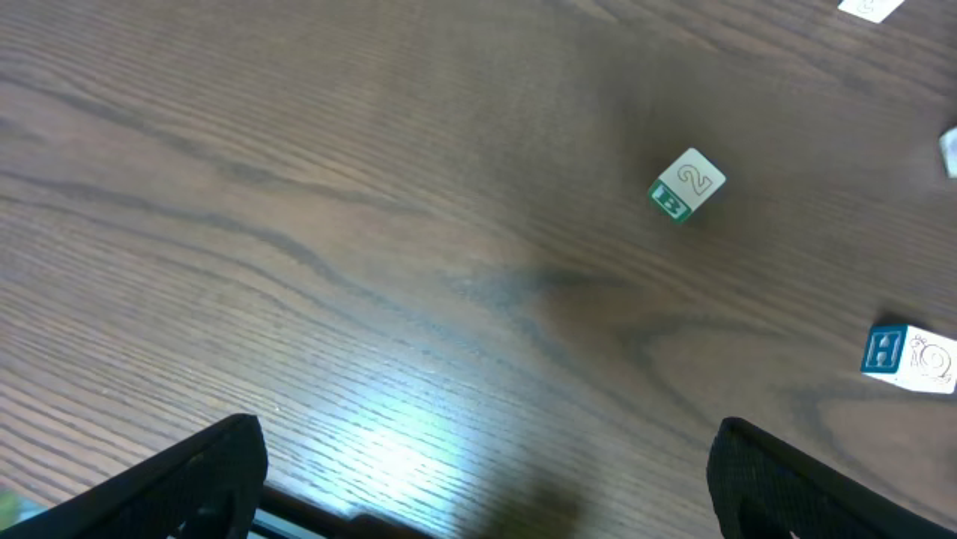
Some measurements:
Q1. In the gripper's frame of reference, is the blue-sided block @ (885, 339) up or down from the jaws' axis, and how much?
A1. down by 91 mm

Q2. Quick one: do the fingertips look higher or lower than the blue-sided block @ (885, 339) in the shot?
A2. lower

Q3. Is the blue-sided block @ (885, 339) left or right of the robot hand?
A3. right

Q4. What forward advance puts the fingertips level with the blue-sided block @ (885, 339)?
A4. 170 mm

